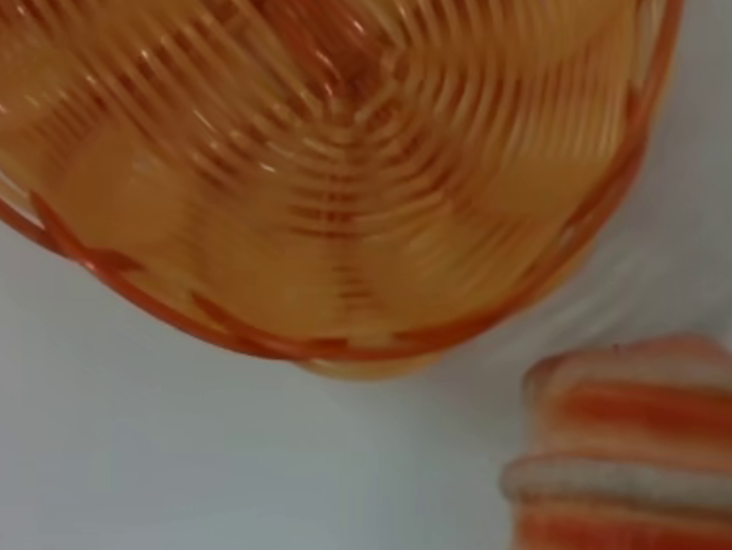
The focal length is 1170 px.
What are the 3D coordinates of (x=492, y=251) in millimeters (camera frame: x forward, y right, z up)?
(187, 20, 4)

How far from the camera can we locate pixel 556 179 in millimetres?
187

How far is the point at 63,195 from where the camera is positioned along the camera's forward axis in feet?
0.627

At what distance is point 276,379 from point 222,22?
66mm

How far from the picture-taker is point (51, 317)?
0.739 ft

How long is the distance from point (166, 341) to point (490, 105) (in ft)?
0.243

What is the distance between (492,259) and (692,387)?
3.7 centimetres

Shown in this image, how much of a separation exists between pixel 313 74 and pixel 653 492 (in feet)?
0.314

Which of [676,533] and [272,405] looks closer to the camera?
[676,533]

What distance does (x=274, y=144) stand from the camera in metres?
0.212

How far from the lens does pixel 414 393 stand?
0.214m

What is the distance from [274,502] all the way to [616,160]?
3.49 inches

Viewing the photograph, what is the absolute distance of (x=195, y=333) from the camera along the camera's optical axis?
0.177m

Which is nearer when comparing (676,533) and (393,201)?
(676,533)

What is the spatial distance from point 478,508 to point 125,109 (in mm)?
96

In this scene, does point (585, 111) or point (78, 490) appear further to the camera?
point (78, 490)

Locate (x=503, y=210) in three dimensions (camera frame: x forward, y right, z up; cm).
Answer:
(19.2, 2.3, 1.1)

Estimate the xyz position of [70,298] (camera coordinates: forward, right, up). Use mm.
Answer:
(226, -56, -4)

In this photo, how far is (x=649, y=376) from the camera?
18.0 centimetres

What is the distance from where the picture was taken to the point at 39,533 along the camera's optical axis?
21.8cm

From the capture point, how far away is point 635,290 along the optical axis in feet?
0.698
